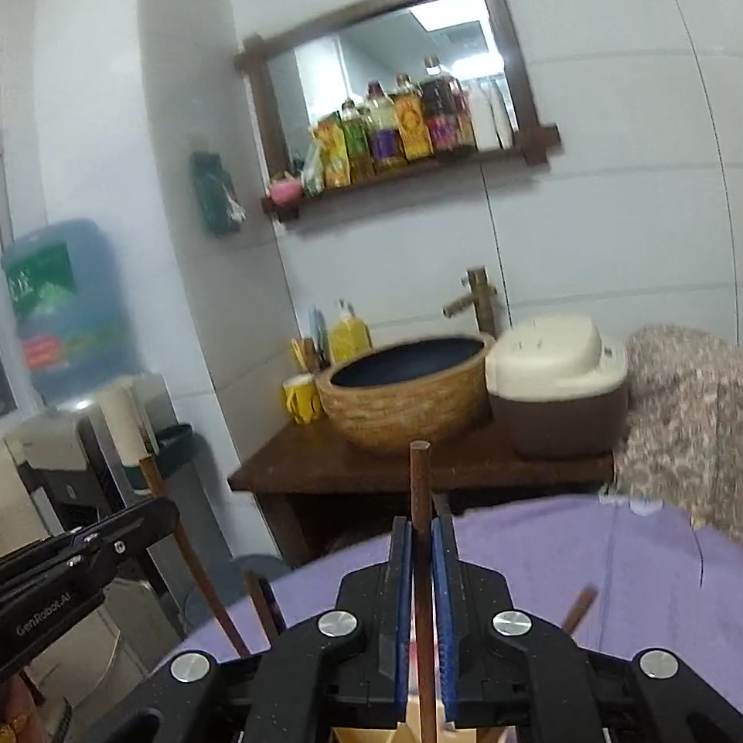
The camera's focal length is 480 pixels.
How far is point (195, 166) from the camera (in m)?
0.897
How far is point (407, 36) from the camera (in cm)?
91.5
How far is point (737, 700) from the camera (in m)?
0.282
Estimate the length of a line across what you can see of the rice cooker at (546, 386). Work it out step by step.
Physical span ~ 21.8 cm
Edges: (488, 390), (625, 383)
Apparent span = sqrt((625 - 488)**2 + (390 - 383)**2) = 137 px
